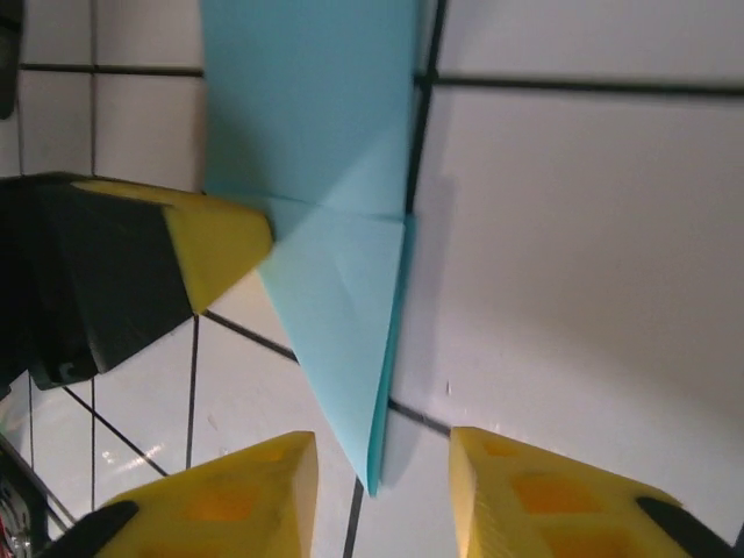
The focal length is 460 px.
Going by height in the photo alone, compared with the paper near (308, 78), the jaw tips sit lower.
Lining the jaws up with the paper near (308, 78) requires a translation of 0.02 m left and 0.07 m up.
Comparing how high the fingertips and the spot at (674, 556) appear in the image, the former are higher.
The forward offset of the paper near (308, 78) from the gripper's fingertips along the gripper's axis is 0.10 m.
